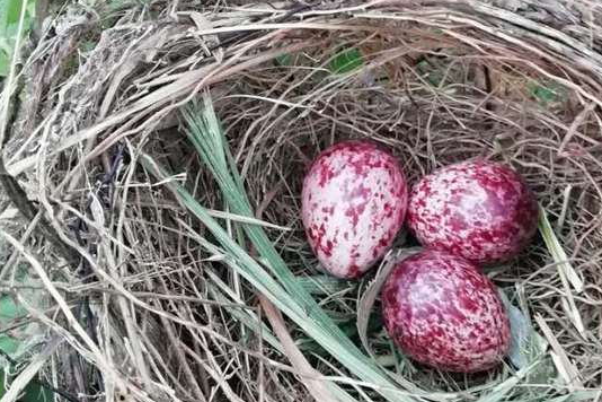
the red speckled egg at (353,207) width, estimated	1.9 centimetres
